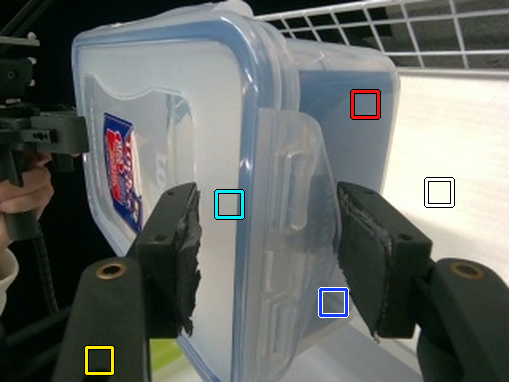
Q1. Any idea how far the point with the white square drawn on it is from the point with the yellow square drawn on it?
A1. 394 mm

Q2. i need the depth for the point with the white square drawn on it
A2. 375 mm

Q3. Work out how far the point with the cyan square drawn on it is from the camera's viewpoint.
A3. 94 mm

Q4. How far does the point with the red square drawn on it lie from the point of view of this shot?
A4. 138 mm

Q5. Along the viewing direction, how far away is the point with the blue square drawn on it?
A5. 146 mm

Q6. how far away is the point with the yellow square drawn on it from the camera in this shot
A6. 46 mm

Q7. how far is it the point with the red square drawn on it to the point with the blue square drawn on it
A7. 82 mm

